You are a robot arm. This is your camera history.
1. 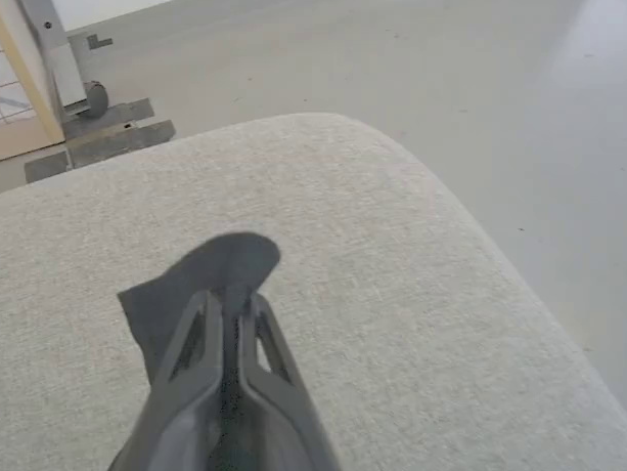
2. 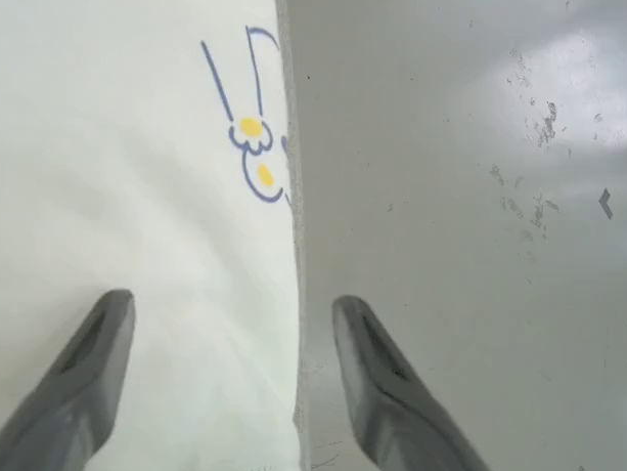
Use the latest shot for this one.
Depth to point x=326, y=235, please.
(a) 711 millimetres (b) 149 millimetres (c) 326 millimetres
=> a
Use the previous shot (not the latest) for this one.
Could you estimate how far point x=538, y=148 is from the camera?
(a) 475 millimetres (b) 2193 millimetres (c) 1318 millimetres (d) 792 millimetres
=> d
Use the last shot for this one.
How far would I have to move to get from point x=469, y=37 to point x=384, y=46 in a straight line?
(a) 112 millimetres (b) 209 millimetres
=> b
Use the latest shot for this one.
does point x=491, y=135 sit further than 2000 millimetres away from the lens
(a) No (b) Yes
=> a
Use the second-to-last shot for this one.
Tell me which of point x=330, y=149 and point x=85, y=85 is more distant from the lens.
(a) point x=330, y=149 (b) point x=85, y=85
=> b
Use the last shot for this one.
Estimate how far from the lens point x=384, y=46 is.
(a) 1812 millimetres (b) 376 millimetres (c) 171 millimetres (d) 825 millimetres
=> d
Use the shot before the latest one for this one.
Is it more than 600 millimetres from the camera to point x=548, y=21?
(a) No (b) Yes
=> b
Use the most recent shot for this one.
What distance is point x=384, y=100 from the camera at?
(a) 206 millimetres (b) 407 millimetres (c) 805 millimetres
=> c
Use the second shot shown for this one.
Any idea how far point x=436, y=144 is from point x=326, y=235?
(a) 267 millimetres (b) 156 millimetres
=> a
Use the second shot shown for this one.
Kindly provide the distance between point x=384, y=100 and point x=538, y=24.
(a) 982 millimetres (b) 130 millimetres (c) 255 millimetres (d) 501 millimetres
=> d
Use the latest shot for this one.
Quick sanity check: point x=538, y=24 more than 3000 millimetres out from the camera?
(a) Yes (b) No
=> b
